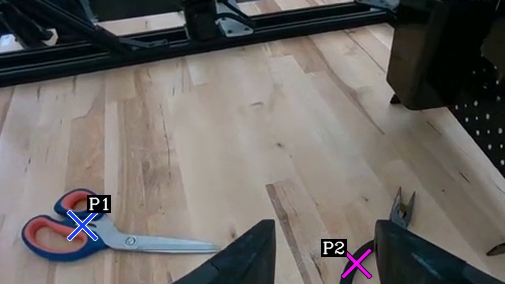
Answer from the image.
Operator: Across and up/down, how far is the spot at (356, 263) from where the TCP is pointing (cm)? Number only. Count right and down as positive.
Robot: [+4.9, +13.8]
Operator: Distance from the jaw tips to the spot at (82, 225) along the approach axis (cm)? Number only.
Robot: 20.6
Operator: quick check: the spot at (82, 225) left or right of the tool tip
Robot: left
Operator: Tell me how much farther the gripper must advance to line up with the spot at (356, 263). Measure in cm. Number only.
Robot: 17.3
